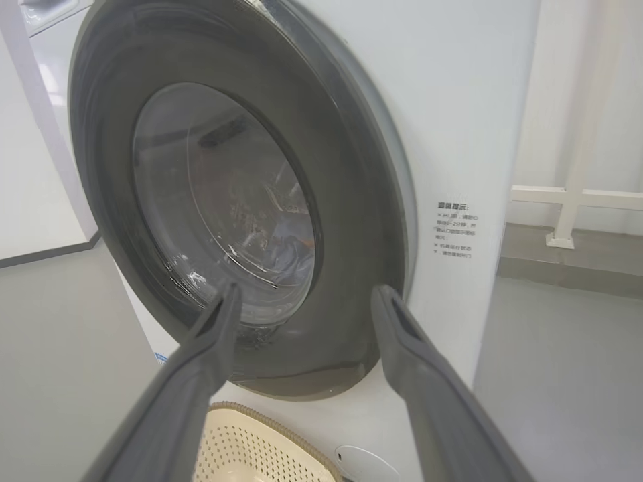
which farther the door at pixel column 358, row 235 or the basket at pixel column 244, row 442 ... The basket.
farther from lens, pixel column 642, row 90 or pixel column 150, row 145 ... Pixel column 642, row 90.
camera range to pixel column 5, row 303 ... 1.163 m.
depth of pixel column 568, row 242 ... 1.068 m.
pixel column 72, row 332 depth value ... 0.970 m.
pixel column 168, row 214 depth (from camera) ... 0.481 m.
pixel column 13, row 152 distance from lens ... 1.390 m.
